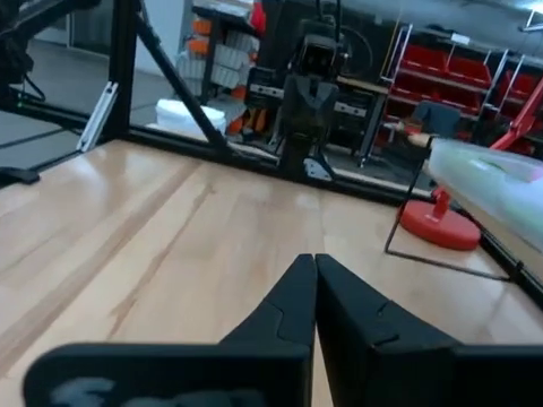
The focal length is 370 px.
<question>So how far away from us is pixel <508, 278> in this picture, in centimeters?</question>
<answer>Looks like 55.1 cm.</answer>
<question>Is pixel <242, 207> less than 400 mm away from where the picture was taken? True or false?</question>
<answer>False.</answer>
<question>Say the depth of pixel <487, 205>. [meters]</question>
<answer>It's about 0.300 m away.</answer>
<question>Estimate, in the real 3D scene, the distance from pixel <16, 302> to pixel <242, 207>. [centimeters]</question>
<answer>Just about 32.9 cm.</answer>
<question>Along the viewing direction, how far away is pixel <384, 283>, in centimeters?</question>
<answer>The depth is 45.7 cm.</answer>
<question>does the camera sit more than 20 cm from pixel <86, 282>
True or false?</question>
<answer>True.</answer>
